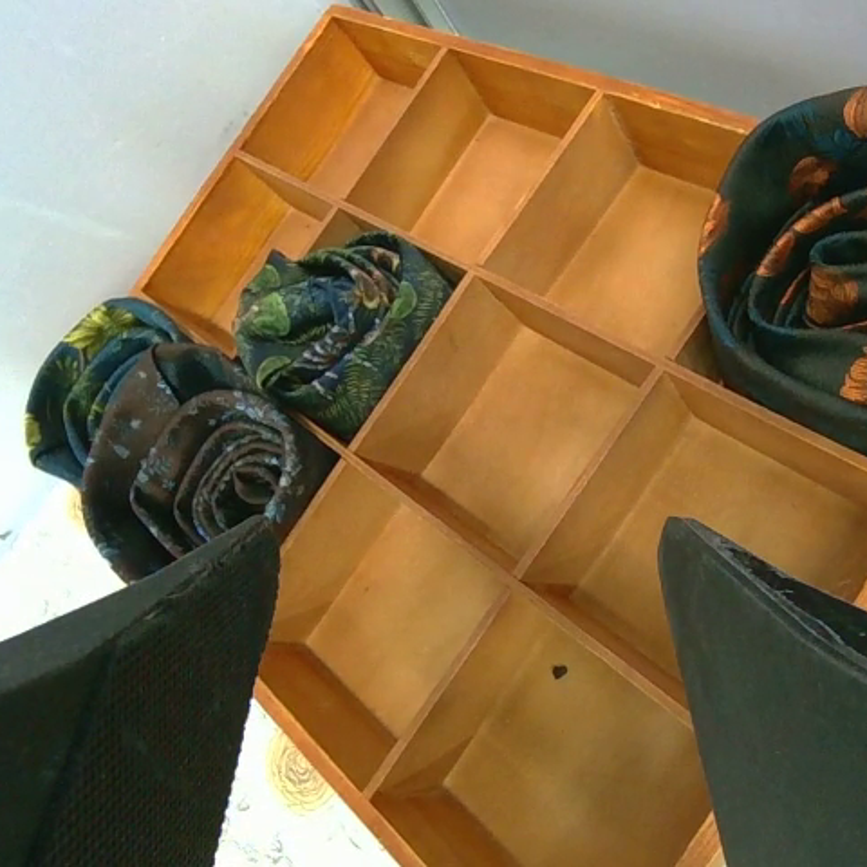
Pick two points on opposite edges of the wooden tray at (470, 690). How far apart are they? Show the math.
True size ≈ 25.8 cm
Edges: (309, 756), (737, 115)
Size in the image = √((737 - 309)² + (756 - 115)²) = 771 px
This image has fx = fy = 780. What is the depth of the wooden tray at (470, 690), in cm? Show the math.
Distance = focal length × true size / size in the image = 780 × 25.8 / 771 = 26.1 cm
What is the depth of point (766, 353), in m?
0.227
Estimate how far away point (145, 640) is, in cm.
9.0
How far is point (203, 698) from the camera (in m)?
0.108
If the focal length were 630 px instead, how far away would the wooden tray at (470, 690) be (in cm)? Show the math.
Distance = focal length × true size / size in the image = 630 × 25.8 / 771 = 21.1 cm
